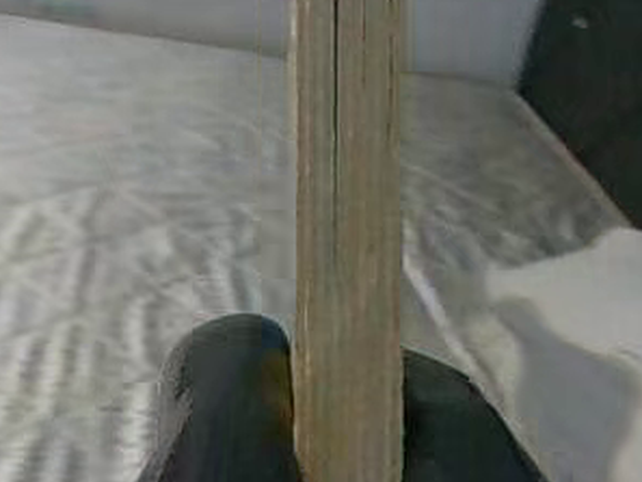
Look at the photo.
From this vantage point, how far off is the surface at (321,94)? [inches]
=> 2.9 inches
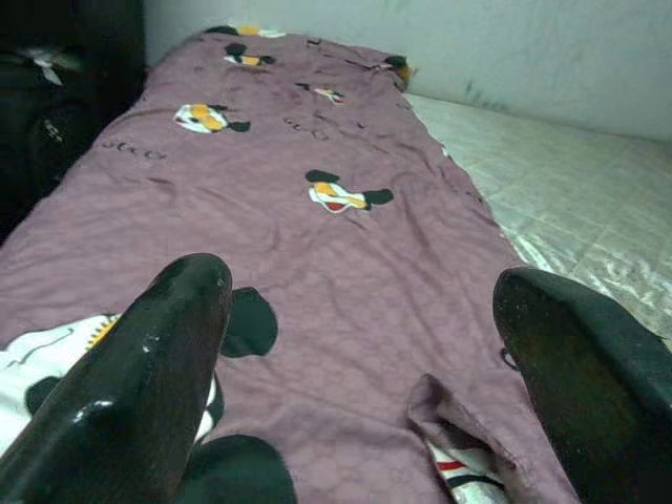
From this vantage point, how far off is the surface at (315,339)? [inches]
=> 15.6 inches
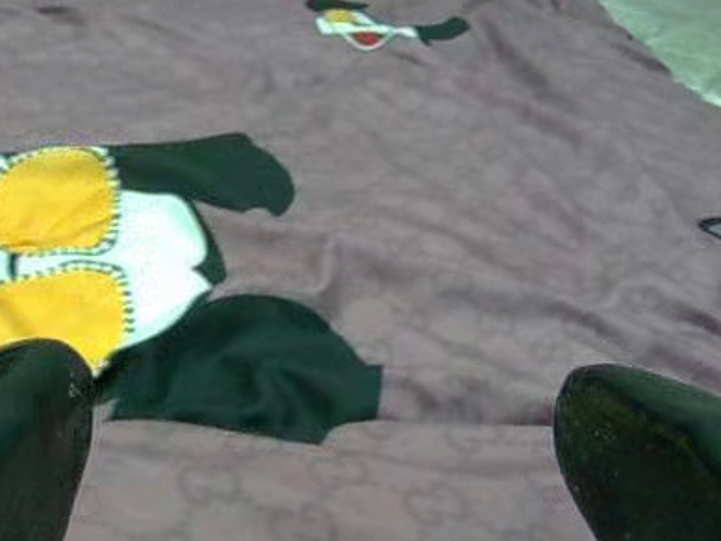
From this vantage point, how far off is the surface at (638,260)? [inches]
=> 15.4 inches
